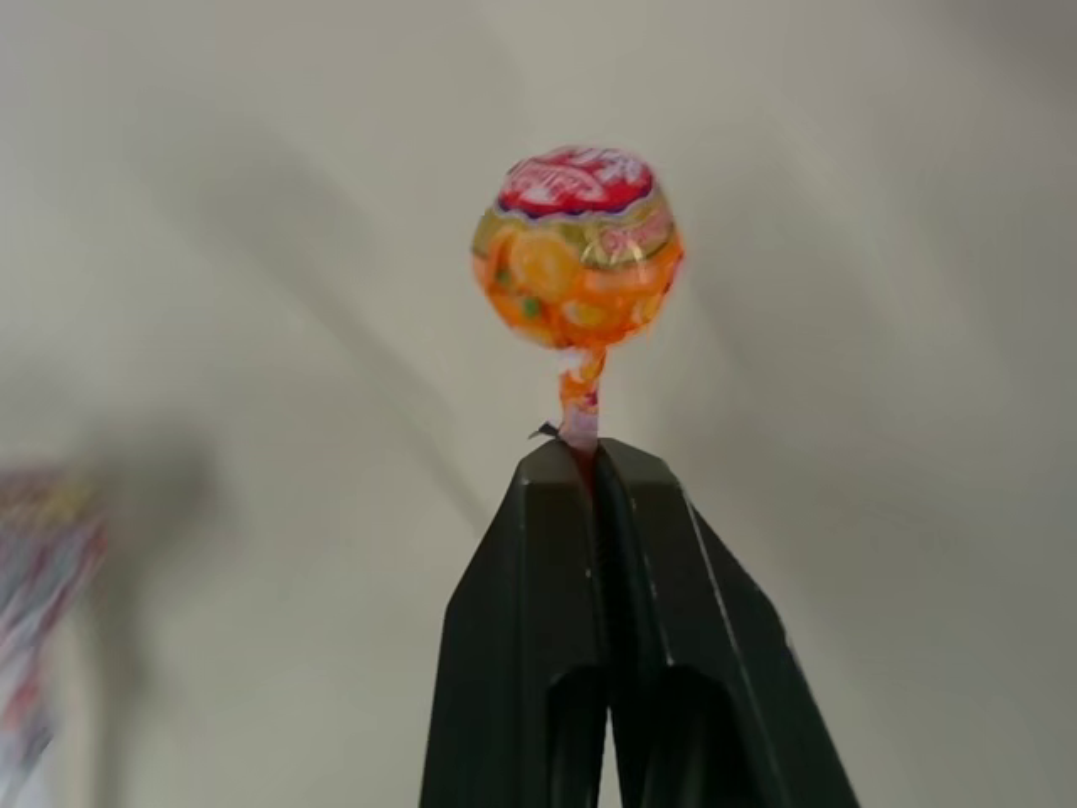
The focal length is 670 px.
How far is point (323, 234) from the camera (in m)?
0.13
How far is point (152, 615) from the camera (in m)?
0.12
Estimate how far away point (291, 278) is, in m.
0.13
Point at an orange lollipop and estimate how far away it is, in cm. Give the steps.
Location: (578, 253)
Opposite edges: (473, 239), (648, 322)
Apparent span = sqrt((648 - 473)^2 + (322 - 239)^2) = 194 px
True span ≈ 2.7 cm
Depth = focal length * true span / apparent span = 670 * 2.7 / 194 = 9.3 cm
